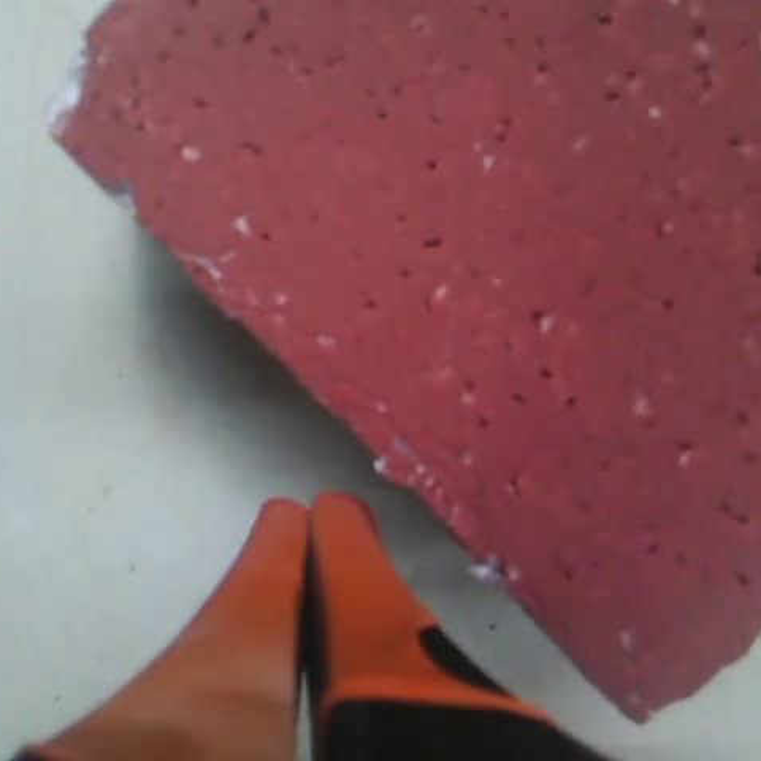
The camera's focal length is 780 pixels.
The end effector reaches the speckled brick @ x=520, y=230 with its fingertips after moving 26 mm to the right, 51 mm up and 5 mm back.
